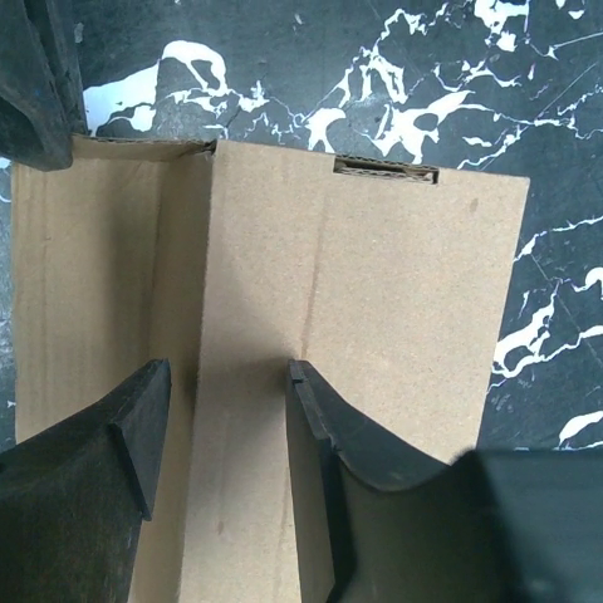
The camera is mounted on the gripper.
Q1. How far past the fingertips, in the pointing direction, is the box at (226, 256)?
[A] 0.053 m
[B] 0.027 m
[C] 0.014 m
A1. [C] 0.014 m

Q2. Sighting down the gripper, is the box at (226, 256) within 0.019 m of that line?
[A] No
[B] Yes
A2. [A] No

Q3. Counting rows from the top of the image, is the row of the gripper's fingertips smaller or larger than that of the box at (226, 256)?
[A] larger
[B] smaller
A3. [A] larger

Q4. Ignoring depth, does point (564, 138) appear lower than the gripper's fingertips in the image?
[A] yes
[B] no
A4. [B] no

